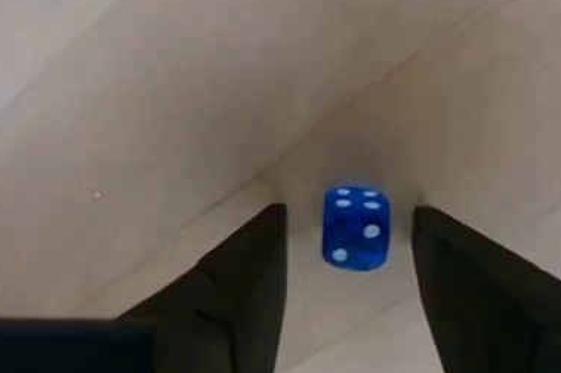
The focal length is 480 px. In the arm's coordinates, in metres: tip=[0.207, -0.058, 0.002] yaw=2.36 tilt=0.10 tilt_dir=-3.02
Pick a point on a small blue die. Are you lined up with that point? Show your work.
Small blue die: at (354, 228)
Where the gripper would land: (347, 226)
Gap right in the picture ≈ 0.000 m
Gap up in the picture ≈ 0.003 m
Picture right, in the arm's axes = (cos(yaw), sin(yaw)) = (cos(2.36), sin(2.36)) = (-0.710, 0.704)
Picture up, in the arm's axes = (-sin(yaw), cos(yaw)) = (-0.704, -0.710)
Move = gap right × picture right + gap up × picture up = 0.000 × (-0.710, 0.704) + 0.003 × (-0.704, -0.710) = (-0.002, -0.002) m
Goal = tip + move = (0.207, -0.058) + (-0.002, -0.002) = (0.205, -0.060) m
Distance to move = √((-0.002)² + (-0.002)²) = 0.003 m
Lined up (within 0.02 m)? 0.003 < 0.02, so yes
